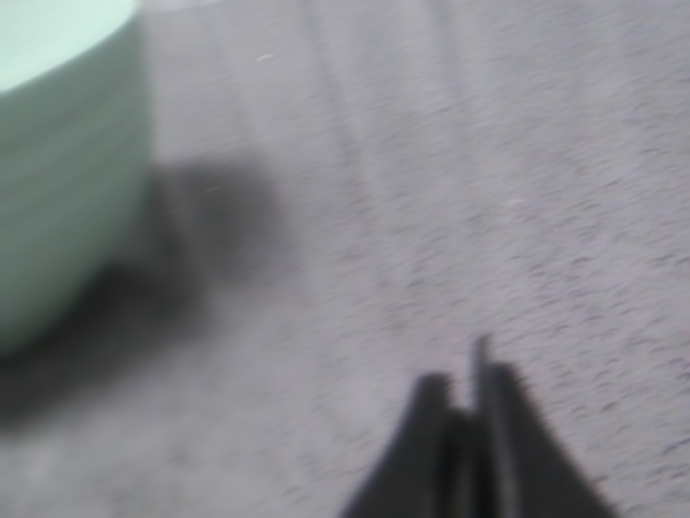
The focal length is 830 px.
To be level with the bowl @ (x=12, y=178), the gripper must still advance 123 mm.
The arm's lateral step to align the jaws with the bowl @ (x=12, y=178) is 127 mm left.
